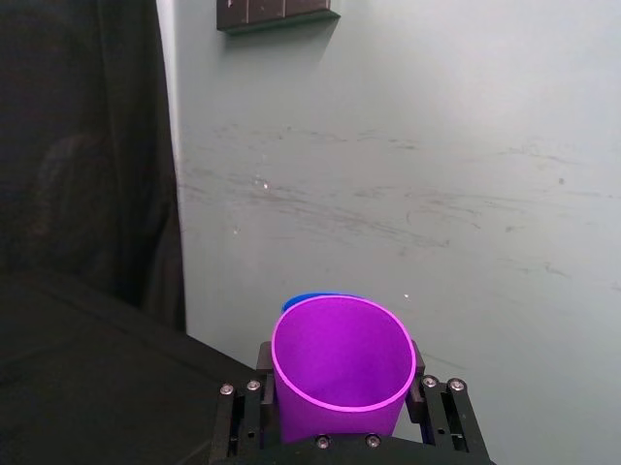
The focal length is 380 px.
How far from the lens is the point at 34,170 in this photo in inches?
28.13

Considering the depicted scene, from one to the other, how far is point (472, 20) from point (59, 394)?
0.670 metres

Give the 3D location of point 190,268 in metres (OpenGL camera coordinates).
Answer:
(-0.308, -0.092, -0.985)

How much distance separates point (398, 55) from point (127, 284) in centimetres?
75.4

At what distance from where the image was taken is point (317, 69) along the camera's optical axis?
663 millimetres

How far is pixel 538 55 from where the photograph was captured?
469mm

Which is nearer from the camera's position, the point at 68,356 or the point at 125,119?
the point at 68,356

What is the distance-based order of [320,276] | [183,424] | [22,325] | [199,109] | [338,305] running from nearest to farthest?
[338,305]
[183,424]
[22,325]
[320,276]
[199,109]

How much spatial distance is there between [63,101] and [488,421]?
0.936 metres

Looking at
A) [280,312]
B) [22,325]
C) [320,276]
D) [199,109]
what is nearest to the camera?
[22,325]

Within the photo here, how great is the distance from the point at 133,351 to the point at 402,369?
442 millimetres

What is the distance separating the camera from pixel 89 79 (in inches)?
29.67

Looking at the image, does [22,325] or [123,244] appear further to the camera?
[123,244]

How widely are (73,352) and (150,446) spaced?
0.210 meters

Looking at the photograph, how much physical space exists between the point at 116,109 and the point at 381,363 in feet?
2.756

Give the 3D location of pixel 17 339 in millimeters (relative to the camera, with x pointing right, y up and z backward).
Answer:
(-383, -140, -496)

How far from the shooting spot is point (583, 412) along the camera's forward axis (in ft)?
1.642

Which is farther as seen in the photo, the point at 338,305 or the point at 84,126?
the point at 84,126

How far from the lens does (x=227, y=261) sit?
890mm

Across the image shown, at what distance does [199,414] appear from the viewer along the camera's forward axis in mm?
385

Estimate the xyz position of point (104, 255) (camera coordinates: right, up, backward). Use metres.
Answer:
(-0.455, -0.049, -0.840)

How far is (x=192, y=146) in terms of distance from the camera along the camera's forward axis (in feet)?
2.963

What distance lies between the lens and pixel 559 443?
1.722ft
